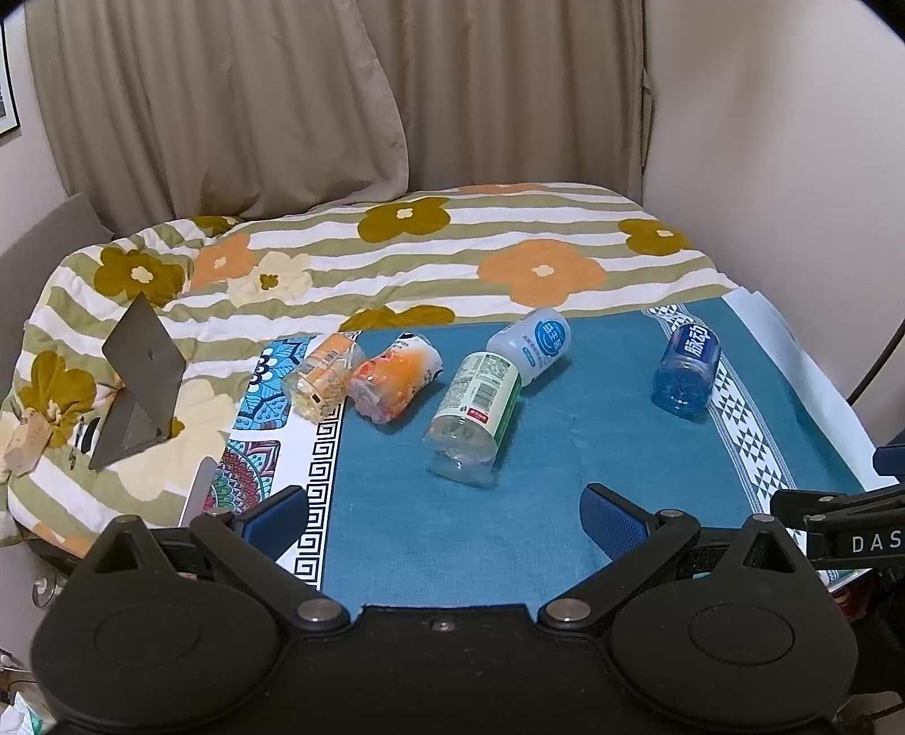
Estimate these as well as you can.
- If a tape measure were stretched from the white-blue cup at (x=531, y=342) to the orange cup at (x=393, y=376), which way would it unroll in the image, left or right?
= left
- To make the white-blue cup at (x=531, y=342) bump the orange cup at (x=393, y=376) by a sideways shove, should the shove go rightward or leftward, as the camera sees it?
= leftward
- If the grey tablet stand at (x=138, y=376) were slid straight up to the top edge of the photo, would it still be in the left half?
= yes
